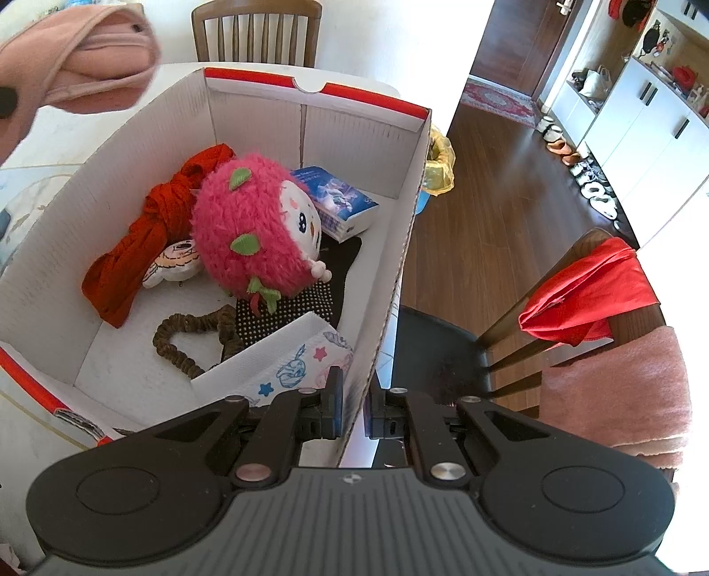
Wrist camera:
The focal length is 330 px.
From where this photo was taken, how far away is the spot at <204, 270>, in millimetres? 242 mm.
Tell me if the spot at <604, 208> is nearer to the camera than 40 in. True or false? False.
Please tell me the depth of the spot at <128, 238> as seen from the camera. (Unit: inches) 8.1 in.
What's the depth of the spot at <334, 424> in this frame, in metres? 0.090 m.
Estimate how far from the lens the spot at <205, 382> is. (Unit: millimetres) 161 mm.
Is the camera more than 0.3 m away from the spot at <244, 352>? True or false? False.
